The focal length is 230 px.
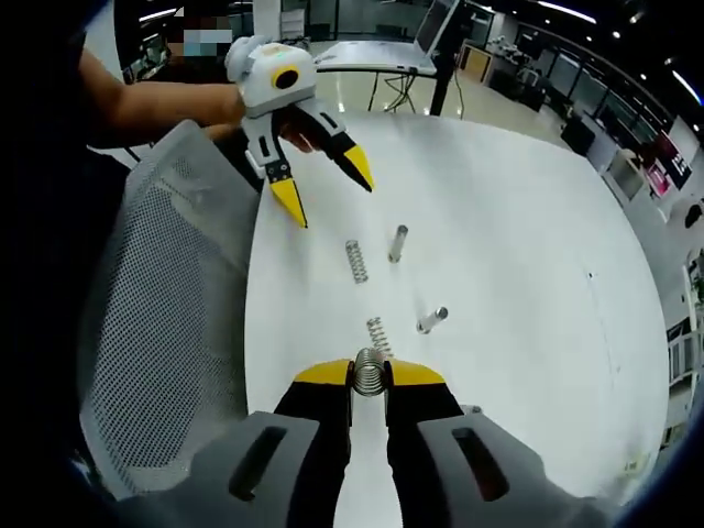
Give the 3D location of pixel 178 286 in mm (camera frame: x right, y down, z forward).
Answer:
(-199, 27, 196)

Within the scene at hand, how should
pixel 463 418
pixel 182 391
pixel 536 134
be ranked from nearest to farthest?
pixel 463 418
pixel 182 391
pixel 536 134

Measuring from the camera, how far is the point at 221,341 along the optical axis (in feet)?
0.77

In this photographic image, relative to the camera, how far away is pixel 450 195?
0.35m

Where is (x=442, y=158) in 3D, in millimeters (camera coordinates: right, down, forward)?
(160, -201, 406)

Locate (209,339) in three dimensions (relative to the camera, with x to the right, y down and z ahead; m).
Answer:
(-0.175, 0.090, 0.218)

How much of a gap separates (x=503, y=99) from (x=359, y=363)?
497.0cm

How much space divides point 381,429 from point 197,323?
0.23 m

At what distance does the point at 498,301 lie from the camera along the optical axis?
0.26 m

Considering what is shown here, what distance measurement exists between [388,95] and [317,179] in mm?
2151

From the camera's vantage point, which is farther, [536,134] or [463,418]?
[536,134]

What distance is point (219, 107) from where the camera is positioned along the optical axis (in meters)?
0.21

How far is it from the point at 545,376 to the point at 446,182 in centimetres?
34.7

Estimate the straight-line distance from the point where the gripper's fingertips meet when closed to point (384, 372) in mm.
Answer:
19

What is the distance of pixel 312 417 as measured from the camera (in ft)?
0.20

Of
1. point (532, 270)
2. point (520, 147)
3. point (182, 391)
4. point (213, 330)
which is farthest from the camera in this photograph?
point (520, 147)

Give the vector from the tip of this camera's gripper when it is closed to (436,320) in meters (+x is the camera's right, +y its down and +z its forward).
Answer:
(0.064, -0.008, 0.073)

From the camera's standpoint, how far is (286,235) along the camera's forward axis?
29.7cm

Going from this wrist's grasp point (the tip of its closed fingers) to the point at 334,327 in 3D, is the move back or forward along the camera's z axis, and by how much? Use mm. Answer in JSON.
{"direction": "forward", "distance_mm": 116}

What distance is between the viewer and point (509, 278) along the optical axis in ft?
0.92

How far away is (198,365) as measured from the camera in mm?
189

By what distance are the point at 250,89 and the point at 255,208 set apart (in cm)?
22.2

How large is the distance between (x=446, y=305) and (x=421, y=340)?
0.174ft

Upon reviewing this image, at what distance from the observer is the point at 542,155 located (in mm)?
490

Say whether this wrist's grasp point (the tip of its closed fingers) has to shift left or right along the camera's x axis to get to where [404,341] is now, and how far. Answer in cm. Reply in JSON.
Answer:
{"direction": "right", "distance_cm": 4.2}

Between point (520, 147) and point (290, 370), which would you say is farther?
point (520, 147)

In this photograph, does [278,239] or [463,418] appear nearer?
[463,418]
